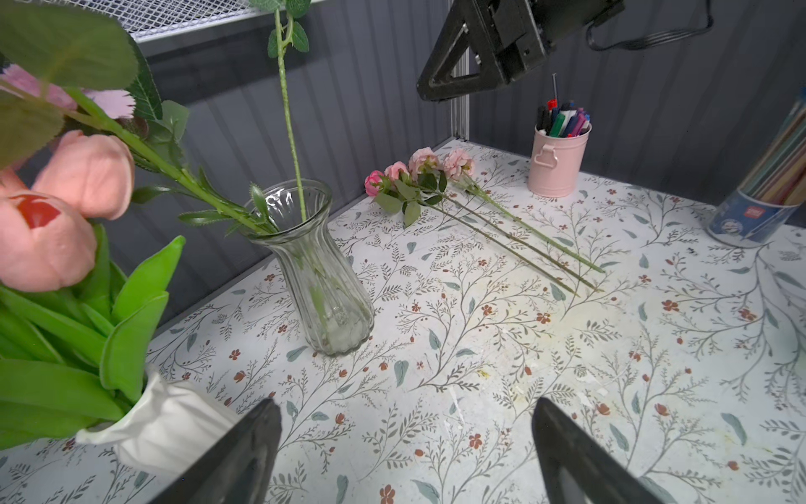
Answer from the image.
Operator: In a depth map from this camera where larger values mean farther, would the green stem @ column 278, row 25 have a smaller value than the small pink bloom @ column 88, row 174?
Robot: No.
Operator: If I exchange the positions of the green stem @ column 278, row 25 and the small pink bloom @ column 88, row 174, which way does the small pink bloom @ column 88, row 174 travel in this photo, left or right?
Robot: Right.
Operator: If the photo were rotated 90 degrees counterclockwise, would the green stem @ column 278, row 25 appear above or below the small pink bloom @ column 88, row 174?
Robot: Above.
